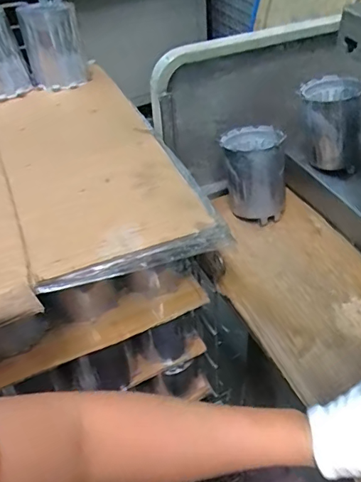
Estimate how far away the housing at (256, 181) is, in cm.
70.6
